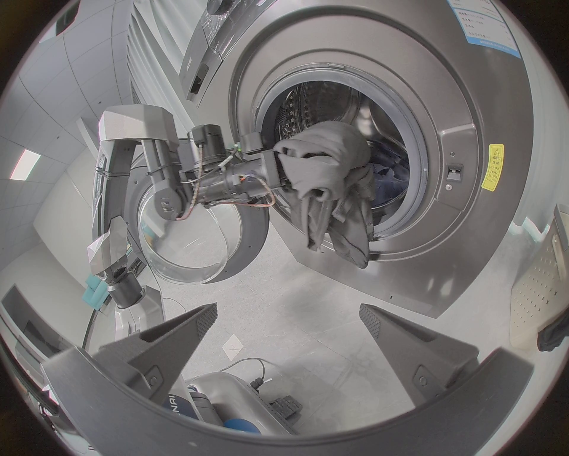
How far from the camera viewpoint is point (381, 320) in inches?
2.78

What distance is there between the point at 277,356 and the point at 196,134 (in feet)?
2.158

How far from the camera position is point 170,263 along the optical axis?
1.380 ft

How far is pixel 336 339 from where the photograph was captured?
1.376ft

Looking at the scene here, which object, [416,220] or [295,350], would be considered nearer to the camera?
[416,220]

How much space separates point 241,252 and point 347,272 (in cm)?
33.9

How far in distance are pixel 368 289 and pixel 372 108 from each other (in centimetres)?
53.2

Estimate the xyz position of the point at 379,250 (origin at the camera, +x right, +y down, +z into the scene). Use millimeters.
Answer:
(199, 50, 293)

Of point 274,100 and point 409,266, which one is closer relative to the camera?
point 274,100

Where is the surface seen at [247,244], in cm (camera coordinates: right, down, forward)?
(-11.3, 5.3, 46.0)

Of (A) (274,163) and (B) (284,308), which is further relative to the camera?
(B) (284,308)

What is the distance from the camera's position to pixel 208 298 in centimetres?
81.9

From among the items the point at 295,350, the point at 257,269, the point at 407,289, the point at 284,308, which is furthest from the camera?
the point at 257,269

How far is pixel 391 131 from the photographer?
0.328m

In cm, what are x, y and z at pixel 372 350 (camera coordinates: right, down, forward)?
(26.2, 36.9, 34.3)

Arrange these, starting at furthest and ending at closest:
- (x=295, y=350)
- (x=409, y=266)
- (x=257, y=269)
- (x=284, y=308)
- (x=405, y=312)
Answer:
1. (x=257, y=269)
2. (x=284, y=308)
3. (x=295, y=350)
4. (x=405, y=312)
5. (x=409, y=266)

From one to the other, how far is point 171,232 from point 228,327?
0.521m

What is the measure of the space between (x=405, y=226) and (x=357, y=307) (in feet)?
1.249

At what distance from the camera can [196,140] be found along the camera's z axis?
183 millimetres

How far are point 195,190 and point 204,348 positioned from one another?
78.1 cm

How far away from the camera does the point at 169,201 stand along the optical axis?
0.202m

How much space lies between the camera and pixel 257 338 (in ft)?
1.740

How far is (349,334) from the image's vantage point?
413mm
